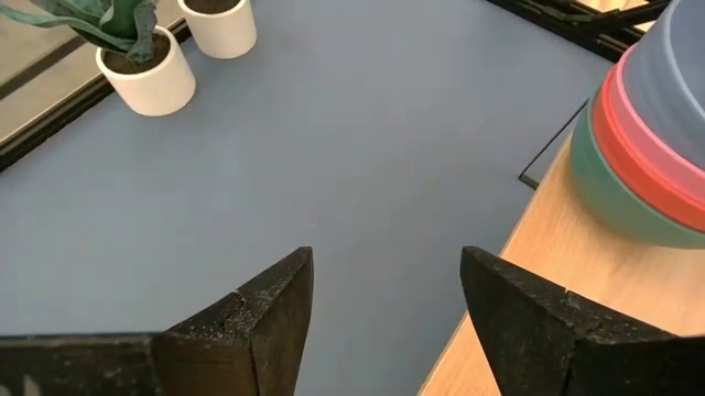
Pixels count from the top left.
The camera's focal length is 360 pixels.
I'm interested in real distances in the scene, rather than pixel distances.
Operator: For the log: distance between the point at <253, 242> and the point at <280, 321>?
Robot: 0.370 metres
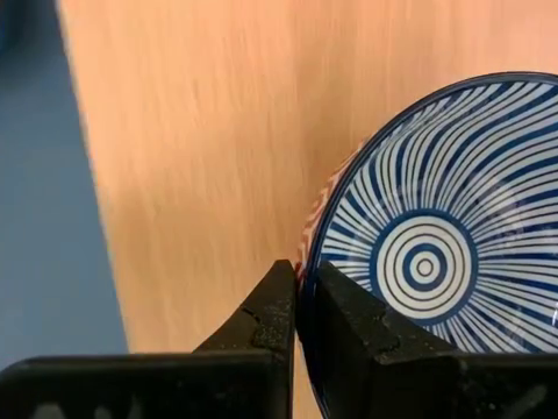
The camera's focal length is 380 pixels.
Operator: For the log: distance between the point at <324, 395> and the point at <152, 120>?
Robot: 0.106 metres
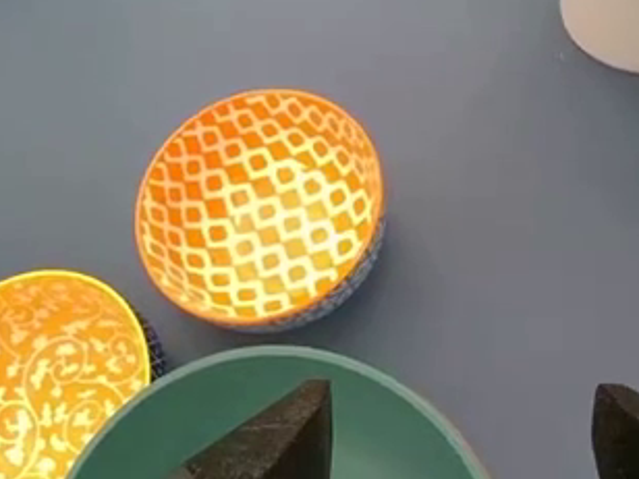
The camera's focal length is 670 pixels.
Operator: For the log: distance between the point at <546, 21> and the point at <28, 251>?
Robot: 0.335 metres
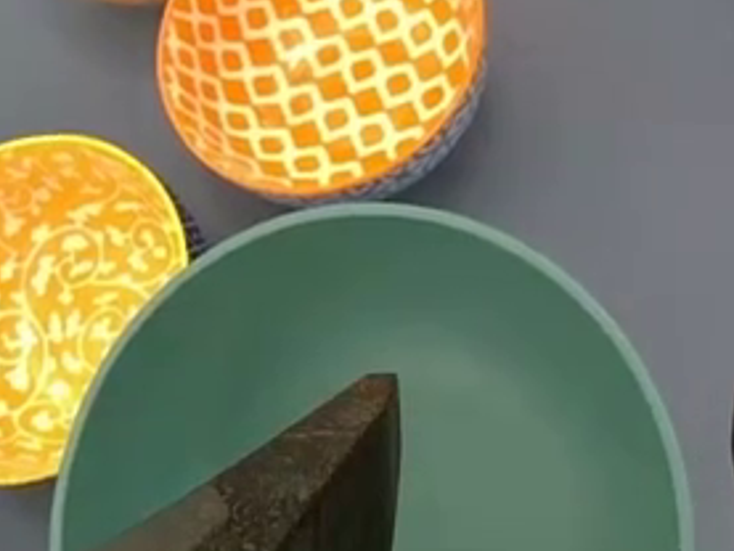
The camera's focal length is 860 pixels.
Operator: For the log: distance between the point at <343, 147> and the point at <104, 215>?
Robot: 0.097 metres
